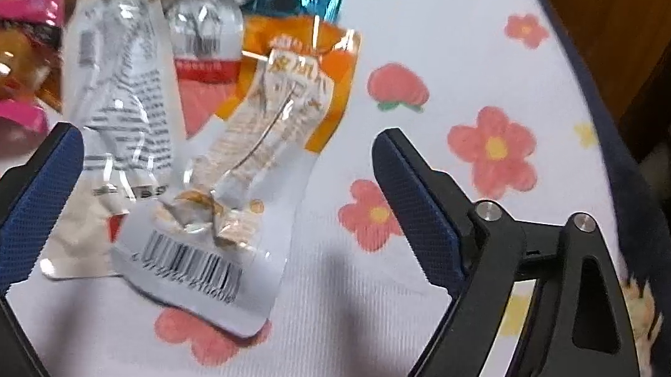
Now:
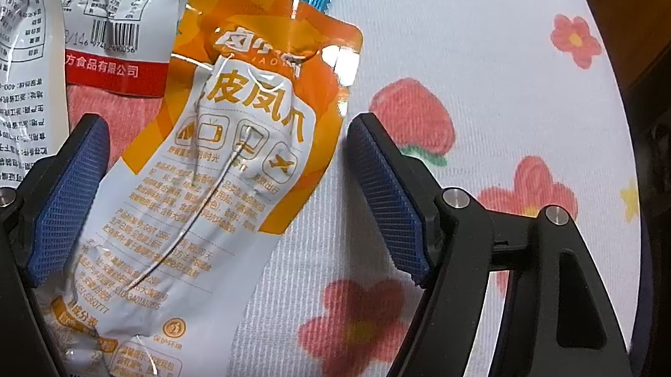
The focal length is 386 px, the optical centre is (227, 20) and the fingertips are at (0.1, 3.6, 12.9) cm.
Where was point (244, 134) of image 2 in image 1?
[292, 86]
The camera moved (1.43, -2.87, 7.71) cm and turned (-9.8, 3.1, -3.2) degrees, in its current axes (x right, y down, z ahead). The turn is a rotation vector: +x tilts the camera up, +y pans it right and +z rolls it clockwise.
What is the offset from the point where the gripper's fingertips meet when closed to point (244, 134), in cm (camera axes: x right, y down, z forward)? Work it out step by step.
Match in image 1: (292, 86)
Lens distortion: small
Without the rotation = (292, 86) rotated by (9.8, -3.1, 3.2) degrees = (268, 22)
Parallax in y = 22 - 134 = -112 px
Pixels from centre = 22 - 20 = 2 px
Depth = (focal length · move down - pixels from centre · move ahead) / parallax = (386 · (-2.87) - 2 · 7.71) / (-112) = (-1107.82 - 15.42) / (-112) = -1123.24 / (-112) = 10.0 cm
Right of the camera = (x - centre x) · depth / focal length = (244 - 227) · 10.0 / 386 = 0.4 cm
Down from the camera = (y - centre y) · depth / focal length = (134 - 20) · 10.0 / 386 = 3.0 cm
From the fingertips = (right, down, depth) - fingertips = (0.4, 3.0, 10.0) - (0.1, 3.6, 12.9) = (0.3, -0.6, -2.9) cm
Would closing now pinch that exact spot? maybe
